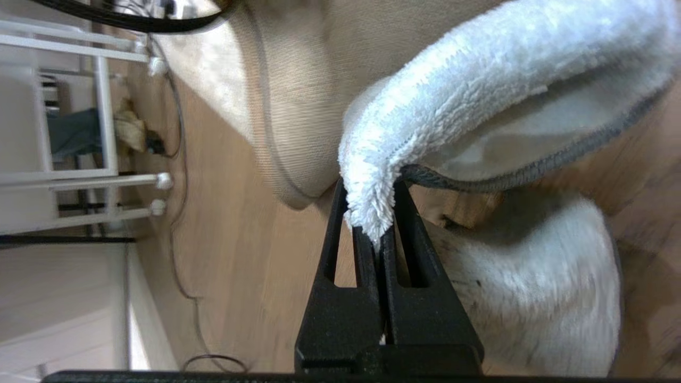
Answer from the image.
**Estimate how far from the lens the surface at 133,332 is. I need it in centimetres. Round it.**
179 cm

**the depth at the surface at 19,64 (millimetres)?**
1001 mm

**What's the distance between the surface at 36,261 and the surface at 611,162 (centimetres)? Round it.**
211 cm

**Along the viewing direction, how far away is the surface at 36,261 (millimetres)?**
1563 mm

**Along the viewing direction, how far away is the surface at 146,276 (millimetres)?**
1445 mm

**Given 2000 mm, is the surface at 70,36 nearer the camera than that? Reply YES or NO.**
YES

